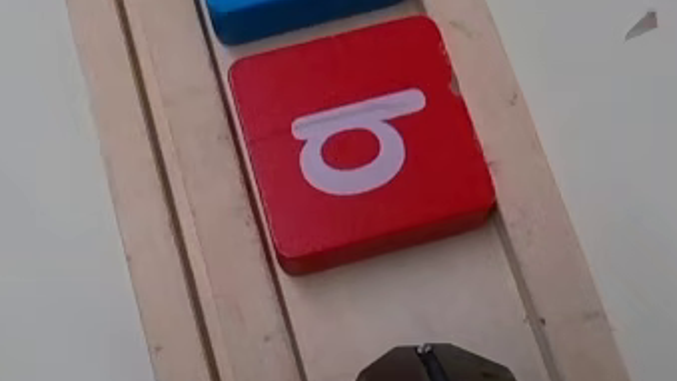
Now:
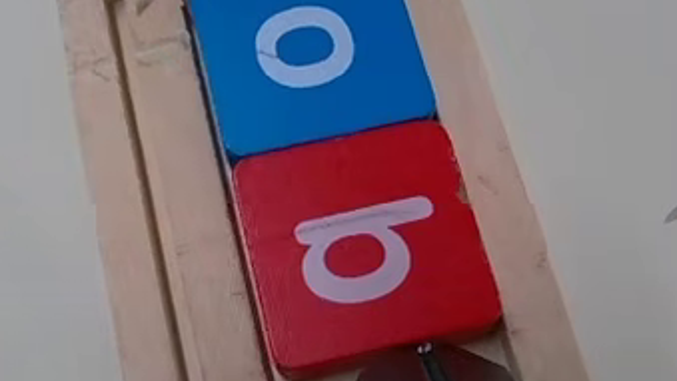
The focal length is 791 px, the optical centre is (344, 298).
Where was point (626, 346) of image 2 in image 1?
[596, 192]
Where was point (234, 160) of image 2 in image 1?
[216, 16]
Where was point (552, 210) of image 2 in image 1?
[523, 68]
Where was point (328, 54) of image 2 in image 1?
out of view
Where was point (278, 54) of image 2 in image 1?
out of view
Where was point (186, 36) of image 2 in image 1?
out of view
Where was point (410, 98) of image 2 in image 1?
out of view
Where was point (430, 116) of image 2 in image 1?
out of view
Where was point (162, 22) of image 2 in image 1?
out of view
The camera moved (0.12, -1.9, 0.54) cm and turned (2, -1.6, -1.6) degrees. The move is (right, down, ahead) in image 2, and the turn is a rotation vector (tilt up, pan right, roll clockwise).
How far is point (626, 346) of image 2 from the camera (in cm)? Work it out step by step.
Match in image 1: (596, 192)
Lens distortion: small
Corrected for the turn = (596, 192) rotated by (-2, 1.6, 1.6) degrees = (622, 227)
Disparity in y = 227 - 346 = -119 px
Pixels from centre = 227 - 298 = -71 px
Depth = (focal length * move down - pixels from centre * move ahead) / disparity = (791 * (-1.9) - (-71) * 0.54) / (-119) = (-1502.9 - (-38.34)) / (-119) = -1464.56 / (-119) = 12.3 cm
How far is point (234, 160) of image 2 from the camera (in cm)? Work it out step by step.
Match in image 1: (216, 16)
Lens distortion: small
Corrected for the turn = (216, 16) rotated by (-2, 1.6, 1.6) degrees = (247, 45)
Disparity in y = 45 - 160 = -115 px
Pixels from centre = 45 - 298 = -253 px
Depth = (focal length * move down - pixels from centre * move ahead) / disparity = (791 * (-1.9) - (-253) * 0.54) / (-115) = (-1502.9 - (-136.62)) / (-115) = -1366.28 / (-115) = 11.9 cm
